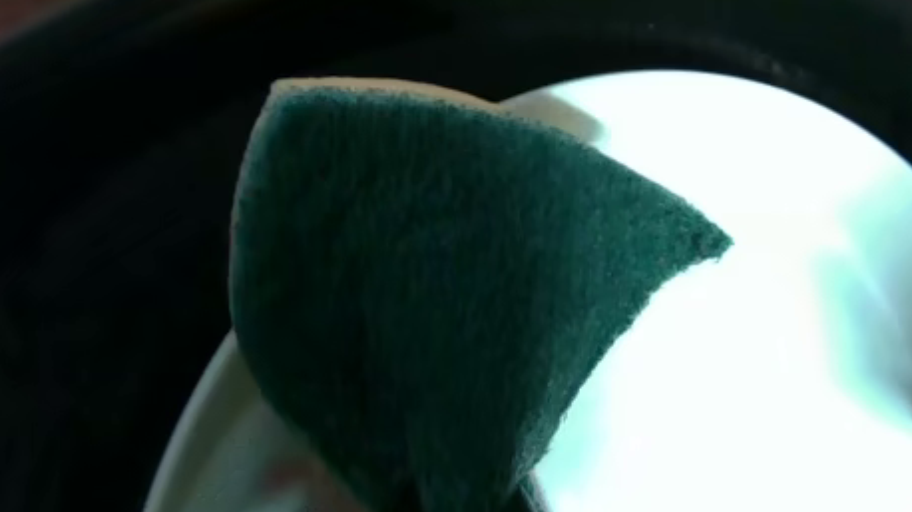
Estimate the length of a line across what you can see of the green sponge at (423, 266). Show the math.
Physical size ~ 5.4 cm
Opposite edges: (299, 429), (533, 124)
Apparent size = sqrt((533 - 299)**2 + (429 - 124)**2) = 384 px
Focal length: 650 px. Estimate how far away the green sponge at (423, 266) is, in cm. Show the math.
Distance from the camera = focal length * physical size / apparent size = 650 * 5.4 / 384 = 9.1 cm
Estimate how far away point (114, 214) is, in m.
0.10
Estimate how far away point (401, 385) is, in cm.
8.6
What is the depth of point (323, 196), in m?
0.09
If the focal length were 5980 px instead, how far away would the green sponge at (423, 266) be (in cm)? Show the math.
Distance from the camera = focal length * physical size / apparent size = 5980 * 5.4 / 384 = 84.1 cm
